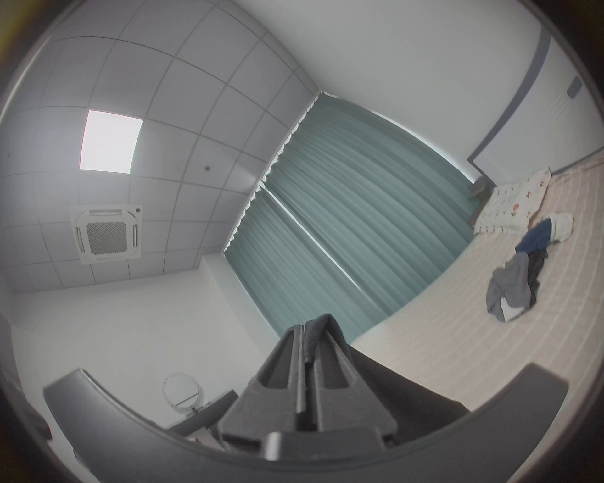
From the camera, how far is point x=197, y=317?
~223.9 centimeters.
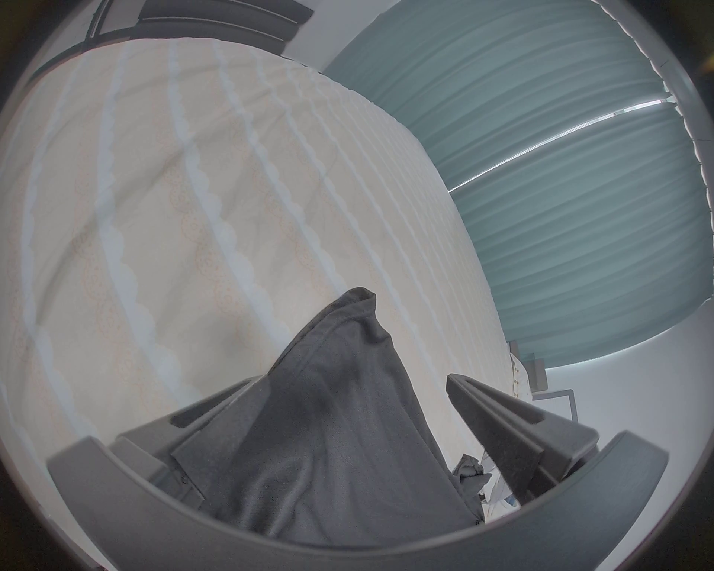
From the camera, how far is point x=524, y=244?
~103.5 centimeters.
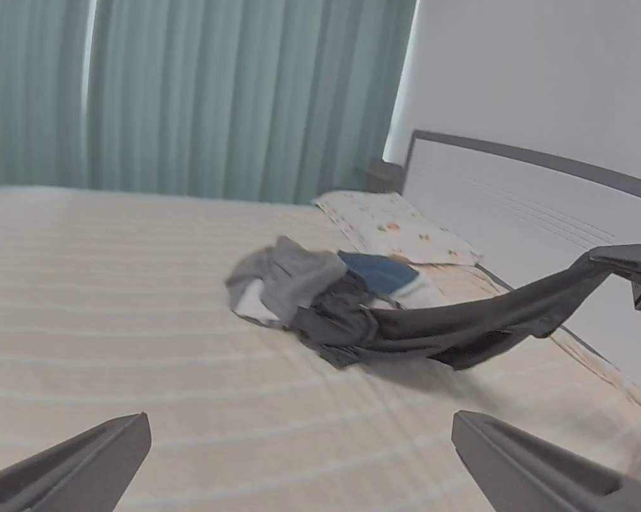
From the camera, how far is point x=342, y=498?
~33.3 centimeters.
